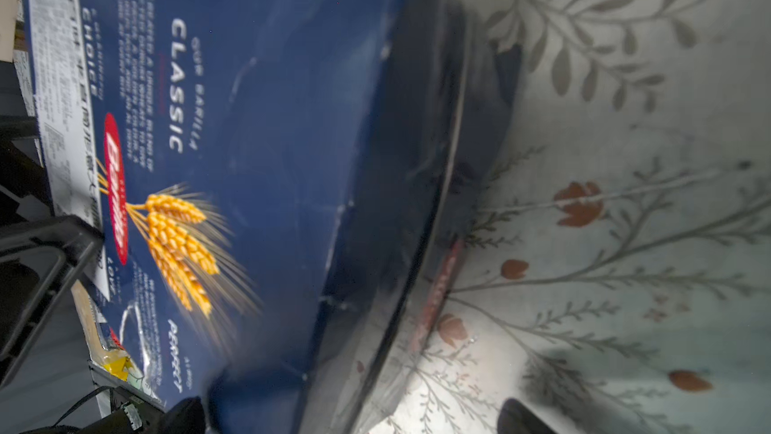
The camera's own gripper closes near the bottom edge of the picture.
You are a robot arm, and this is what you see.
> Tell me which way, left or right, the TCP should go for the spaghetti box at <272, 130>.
Left
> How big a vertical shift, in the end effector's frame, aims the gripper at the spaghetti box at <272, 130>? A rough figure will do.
8 centimeters up
